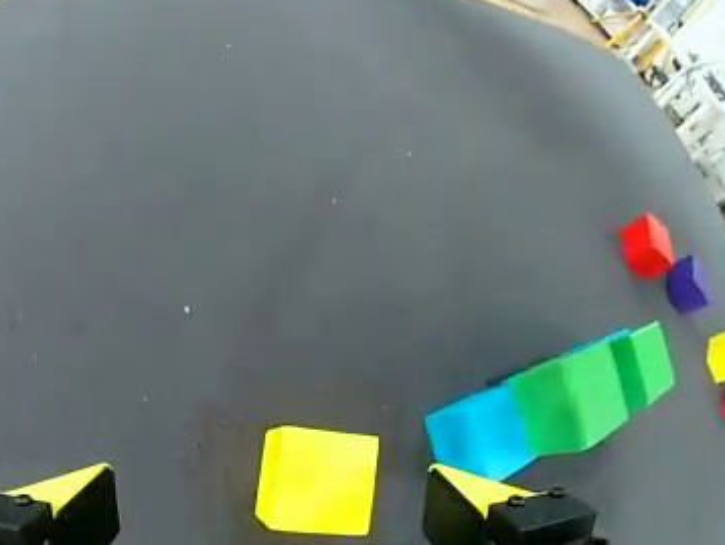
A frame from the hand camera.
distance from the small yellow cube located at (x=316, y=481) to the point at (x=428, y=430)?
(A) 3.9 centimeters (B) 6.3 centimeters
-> (B) 6.3 centimeters
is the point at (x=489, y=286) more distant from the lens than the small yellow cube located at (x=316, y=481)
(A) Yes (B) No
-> (A) Yes
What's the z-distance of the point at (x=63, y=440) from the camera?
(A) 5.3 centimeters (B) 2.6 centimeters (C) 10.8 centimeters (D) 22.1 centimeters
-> (C) 10.8 centimeters
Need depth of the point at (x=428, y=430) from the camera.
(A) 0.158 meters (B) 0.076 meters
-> (A) 0.158 meters
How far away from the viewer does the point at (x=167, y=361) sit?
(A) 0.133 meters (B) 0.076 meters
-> (A) 0.133 meters
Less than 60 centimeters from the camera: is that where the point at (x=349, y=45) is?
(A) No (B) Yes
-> (B) Yes
